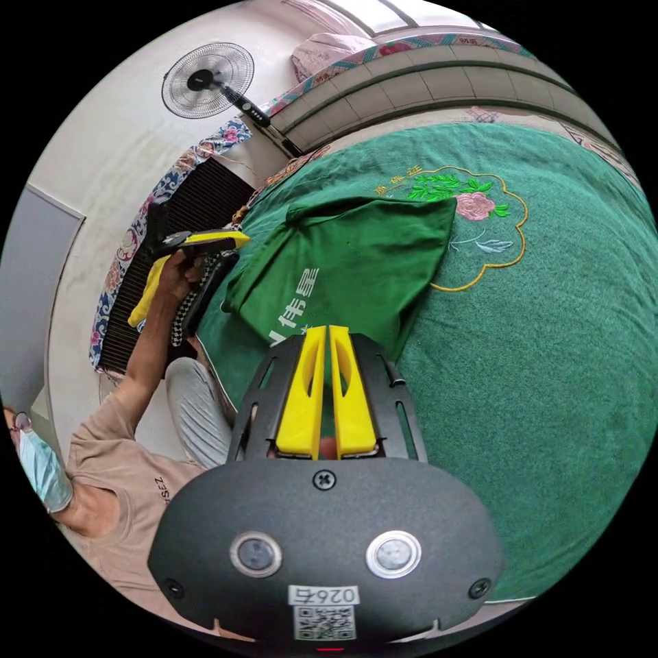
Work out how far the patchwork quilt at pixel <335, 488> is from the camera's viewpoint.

I can't tell, because I don't see any patchwork quilt.

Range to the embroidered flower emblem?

Maybe 224 mm.

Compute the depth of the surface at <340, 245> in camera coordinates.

337 mm.

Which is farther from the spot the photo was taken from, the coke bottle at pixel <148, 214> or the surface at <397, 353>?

This photo doesn't show any coke bottle.

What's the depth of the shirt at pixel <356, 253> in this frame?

It's 310 mm away.

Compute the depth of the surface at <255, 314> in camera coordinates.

406 mm.

